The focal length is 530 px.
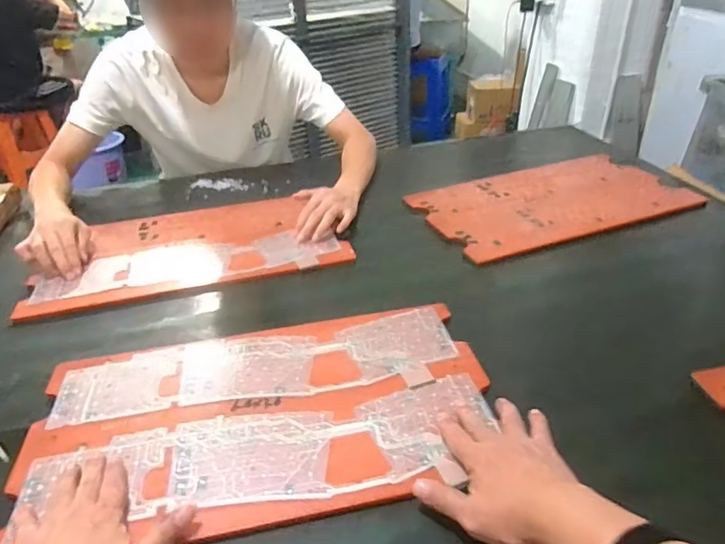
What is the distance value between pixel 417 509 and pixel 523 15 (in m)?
2.25

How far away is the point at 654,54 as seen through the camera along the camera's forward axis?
6.509 ft

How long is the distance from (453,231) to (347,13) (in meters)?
1.62

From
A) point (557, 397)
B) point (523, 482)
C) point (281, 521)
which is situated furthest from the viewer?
point (557, 397)

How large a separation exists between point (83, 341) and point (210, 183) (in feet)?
1.64

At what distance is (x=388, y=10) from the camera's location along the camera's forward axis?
218.1 cm

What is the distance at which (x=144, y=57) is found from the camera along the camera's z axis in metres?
1.06

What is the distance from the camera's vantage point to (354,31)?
2179 millimetres

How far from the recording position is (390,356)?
2.014ft

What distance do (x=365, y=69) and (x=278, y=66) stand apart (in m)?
1.28

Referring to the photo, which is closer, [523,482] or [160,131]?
[523,482]

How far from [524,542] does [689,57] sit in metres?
1.65

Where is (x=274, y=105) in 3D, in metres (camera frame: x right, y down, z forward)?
(-0.185, -0.351, 1.126)

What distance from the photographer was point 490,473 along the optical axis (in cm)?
43.2

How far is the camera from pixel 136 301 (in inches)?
29.62

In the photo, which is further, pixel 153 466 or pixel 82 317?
pixel 82 317

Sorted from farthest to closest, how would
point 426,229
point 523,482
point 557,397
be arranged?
point 426,229 → point 557,397 → point 523,482

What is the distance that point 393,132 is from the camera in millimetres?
2488

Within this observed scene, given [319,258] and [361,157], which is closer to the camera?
[319,258]

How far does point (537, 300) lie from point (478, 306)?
82 millimetres

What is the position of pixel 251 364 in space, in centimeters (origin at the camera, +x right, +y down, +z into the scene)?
(-12.7, 10.6, 61.2)

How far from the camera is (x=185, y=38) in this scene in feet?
3.17

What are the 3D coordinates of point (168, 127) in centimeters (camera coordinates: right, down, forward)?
(-40.5, -30.2, 112.4)
